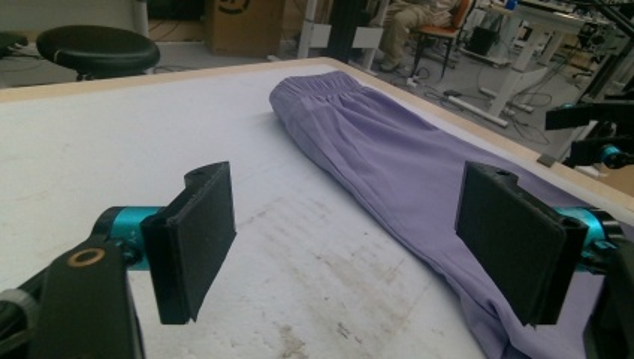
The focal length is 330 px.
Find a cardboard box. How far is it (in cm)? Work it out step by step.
Location: (242, 23)
Edge pixels: (205, 28), (280, 28)
Size in the image = 280 - 205 = 75 px
Physical size ≈ 55.1 cm
Depth = focal length × physical size / size in the image = 330 × 55.1 / 75 = 242.4 cm
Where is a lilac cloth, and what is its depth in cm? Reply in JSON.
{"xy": [395, 160], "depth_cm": 32.0}
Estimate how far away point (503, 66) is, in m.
3.804
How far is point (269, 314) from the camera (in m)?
0.179
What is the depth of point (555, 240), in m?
0.068
